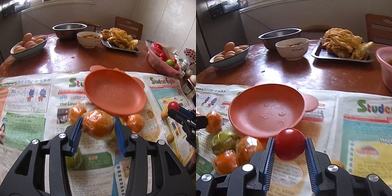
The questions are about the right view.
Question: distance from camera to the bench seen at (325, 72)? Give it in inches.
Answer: 14.4 in.

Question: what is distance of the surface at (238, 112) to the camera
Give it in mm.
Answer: 259 mm.

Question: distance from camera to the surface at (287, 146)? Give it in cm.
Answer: 10.7 cm.

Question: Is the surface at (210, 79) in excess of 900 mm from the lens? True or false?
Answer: False.

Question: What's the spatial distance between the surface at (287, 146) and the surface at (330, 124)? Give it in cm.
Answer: 13.1 cm.

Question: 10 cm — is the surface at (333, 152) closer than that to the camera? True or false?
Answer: False.

